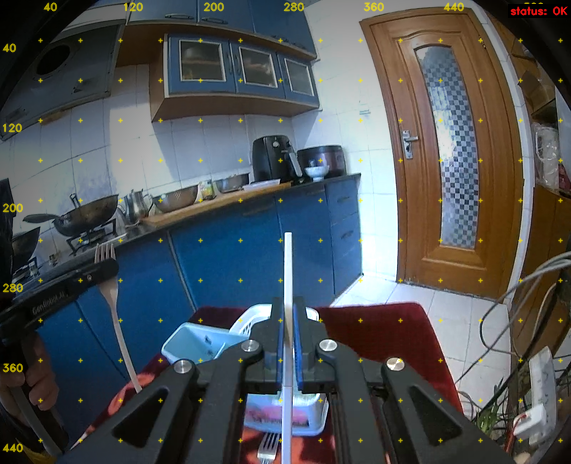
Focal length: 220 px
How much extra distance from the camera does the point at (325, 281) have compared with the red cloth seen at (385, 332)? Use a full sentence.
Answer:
Along the optical axis, the point at (325, 281) is offset behind the red cloth seen at (385, 332) by 0.929 metres.
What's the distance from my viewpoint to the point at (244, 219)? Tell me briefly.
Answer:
The point at (244, 219) sits 0.831 metres from the camera.
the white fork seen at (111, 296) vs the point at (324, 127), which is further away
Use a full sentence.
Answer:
Looking at the white fork seen at (111, 296) and the point at (324, 127), the one further back is the point at (324, 127).
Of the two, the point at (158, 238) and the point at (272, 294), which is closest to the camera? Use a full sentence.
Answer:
Of the two, the point at (158, 238) and the point at (272, 294), the one nearest the camera is the point at (158, 238).
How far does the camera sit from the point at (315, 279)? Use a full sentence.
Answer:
Measured from the camera, the point at (315, 279) is 1.224 metres away.
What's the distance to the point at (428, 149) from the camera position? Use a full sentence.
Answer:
The z-distance from the camera to the point at (428, 149) is 1.008 metres.
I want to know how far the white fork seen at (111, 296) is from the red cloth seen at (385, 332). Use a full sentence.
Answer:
The distance separating the white fork seen at (111, 296) and the red cloth seen at (385, 332) is roughly 0.438 metres.
